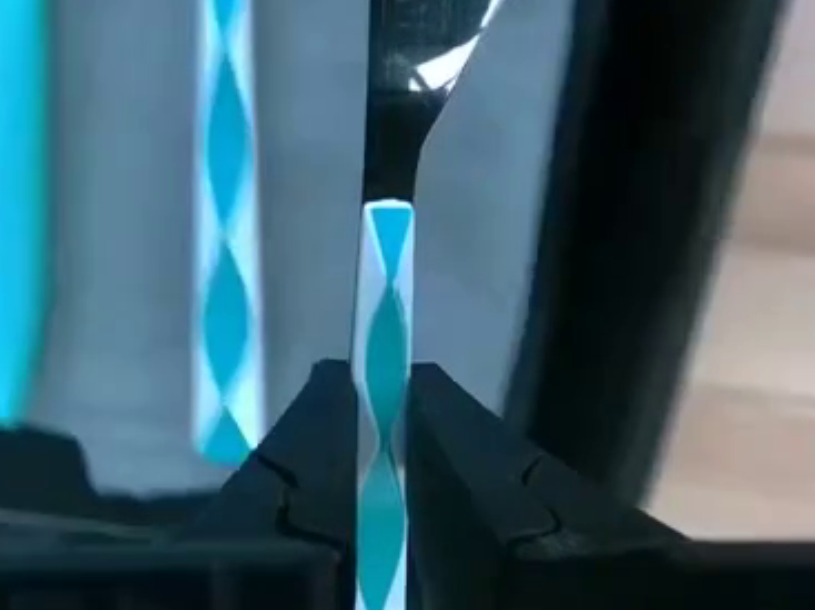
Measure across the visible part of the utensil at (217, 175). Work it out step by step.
True span ≈ 1.2 cm
Endpoints: (196, 175), (256, 175)
Span in the image = 256 - 196 = 60 px
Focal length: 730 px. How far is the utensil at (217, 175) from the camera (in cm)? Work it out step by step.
Depth = focal length × true span / span in the image = 730 × 1.2 / 60 = 14.6 cm
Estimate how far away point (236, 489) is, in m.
0.069
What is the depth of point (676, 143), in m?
0.130
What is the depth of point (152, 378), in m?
0.167
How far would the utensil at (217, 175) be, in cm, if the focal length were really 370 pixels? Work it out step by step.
Depth = focal length × true span / span in the image = 370 × 1.2 / 60 = 7.4 cm
